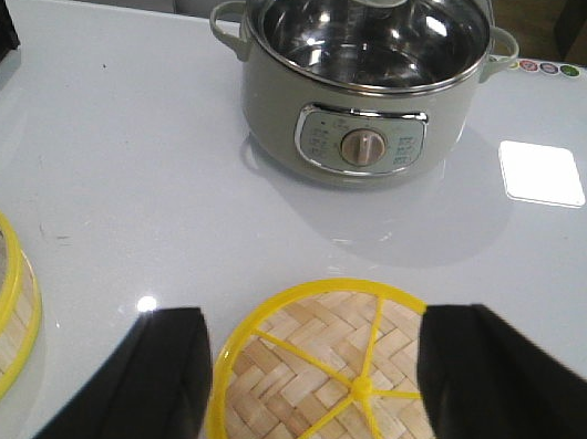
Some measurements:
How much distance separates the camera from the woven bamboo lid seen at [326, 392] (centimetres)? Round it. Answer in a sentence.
Seen from the camera, the woven bamboo lid seen at [326, 392] lies at a depth of 40 cm.
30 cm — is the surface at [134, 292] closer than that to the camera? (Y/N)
N.
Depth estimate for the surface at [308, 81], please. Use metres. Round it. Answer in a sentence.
From the lens, the surface at [308, 81] is about 0.47 m away.
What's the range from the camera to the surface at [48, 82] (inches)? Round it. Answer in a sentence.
Seen from the camera, the surface at [48, 82] lies at a depth of 26 in.
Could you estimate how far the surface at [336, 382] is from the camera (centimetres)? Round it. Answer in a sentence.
The distance from the camera to the surface at [336, 382] is 41 cm.
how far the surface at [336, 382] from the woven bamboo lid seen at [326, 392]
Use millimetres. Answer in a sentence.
The surface at [336, 382] and the woven bamboo lid seen at [326, 392] sit about 11 mm from each other.
